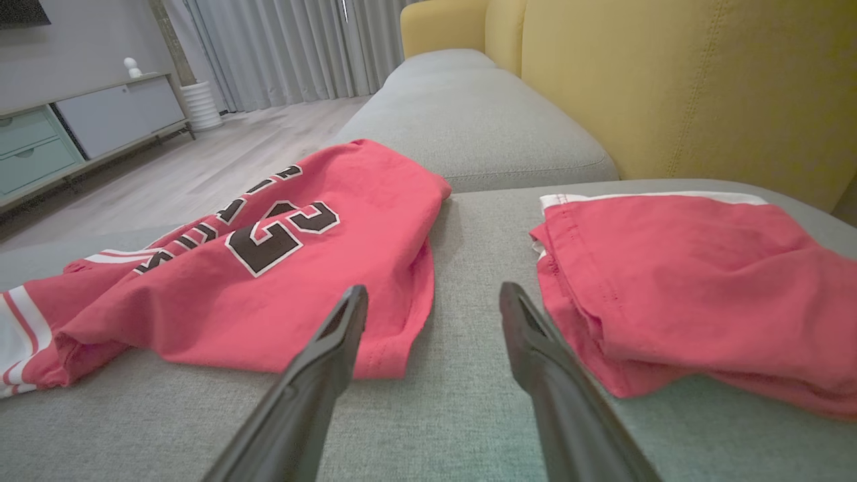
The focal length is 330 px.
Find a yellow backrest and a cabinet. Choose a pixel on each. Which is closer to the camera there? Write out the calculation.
Yellow backrest: at (669, 80), depth ≈ 42.6 cm
Cabinet: at (80, 128), depth ≈ 170.1 cm
Compare the depths: 42.6 < 170.1
Answer: yellow backrest
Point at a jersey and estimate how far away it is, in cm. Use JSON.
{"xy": [268, 268], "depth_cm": 23.4}
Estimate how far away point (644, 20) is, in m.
0.462
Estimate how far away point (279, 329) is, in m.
0.182
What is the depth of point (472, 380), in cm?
16.4
